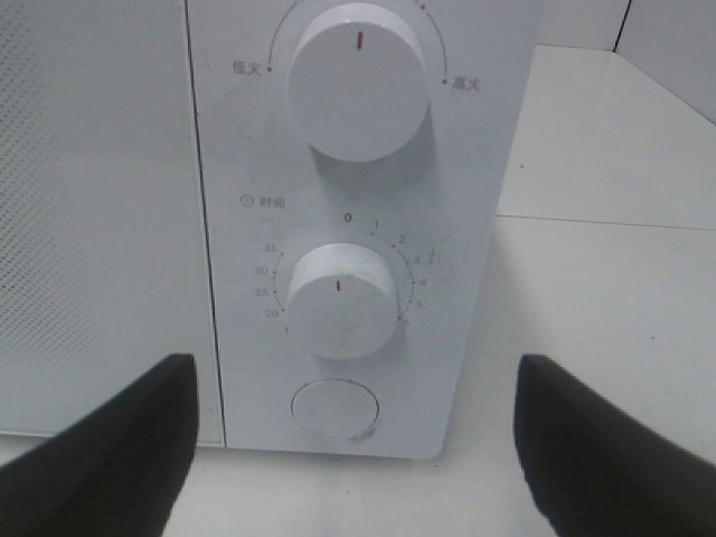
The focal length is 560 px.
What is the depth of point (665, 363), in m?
0.34
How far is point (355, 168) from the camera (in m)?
0.17
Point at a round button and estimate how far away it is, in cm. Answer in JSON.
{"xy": [335, 408], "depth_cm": 22.9}
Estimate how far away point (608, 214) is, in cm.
48.7
